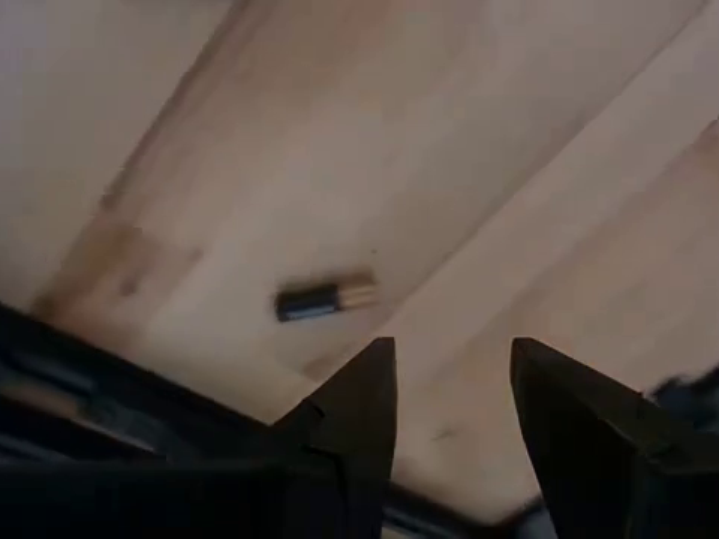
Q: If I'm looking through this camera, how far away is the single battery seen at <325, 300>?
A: 23.7 cm
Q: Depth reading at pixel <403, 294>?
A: 24.6 cm
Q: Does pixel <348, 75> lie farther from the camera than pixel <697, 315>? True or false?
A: false
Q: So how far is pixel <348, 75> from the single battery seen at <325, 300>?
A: 10.2 cm
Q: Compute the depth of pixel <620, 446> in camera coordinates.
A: 5.9 cm
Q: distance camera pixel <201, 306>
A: 24.2 cm
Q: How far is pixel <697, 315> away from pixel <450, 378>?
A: 15.1 cm
